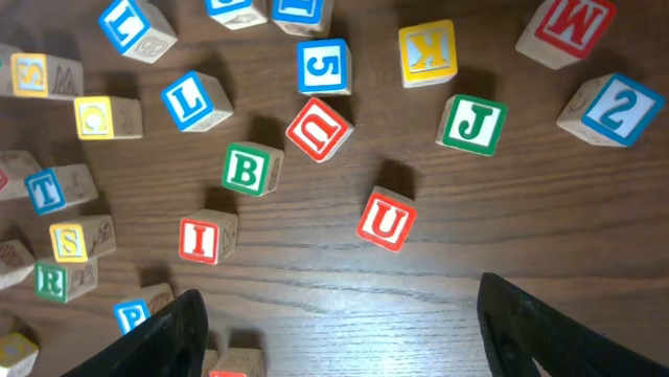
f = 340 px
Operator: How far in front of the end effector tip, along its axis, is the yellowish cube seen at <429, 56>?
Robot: 13.4 cm.
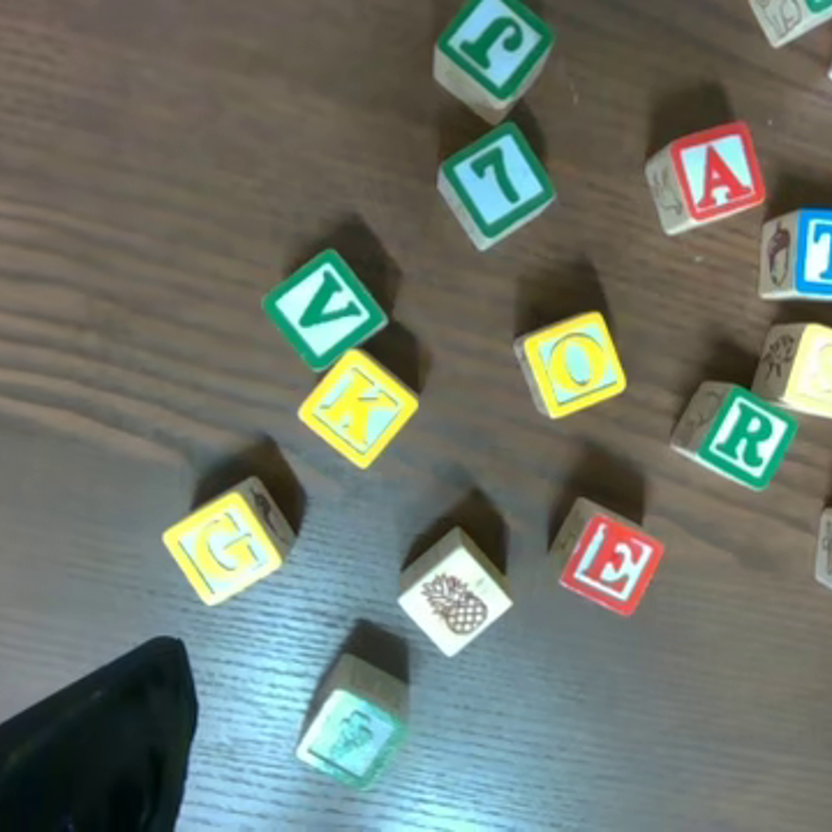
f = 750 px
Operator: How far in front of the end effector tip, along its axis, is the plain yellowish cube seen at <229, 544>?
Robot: 13.5 cm.
